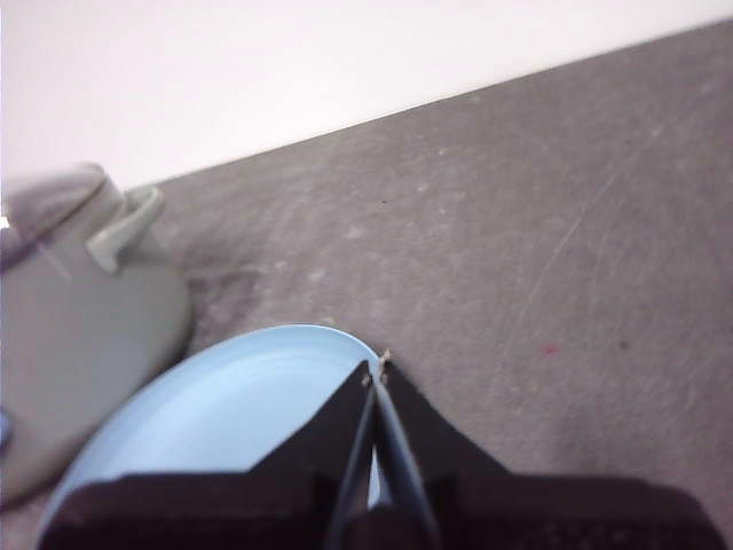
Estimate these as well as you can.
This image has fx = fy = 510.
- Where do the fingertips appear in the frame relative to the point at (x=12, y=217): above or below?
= below
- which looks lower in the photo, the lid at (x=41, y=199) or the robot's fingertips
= the robot's fingertips
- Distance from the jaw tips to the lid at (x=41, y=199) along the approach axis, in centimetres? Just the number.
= 31.0
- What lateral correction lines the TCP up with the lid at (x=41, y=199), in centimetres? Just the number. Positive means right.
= -27.7
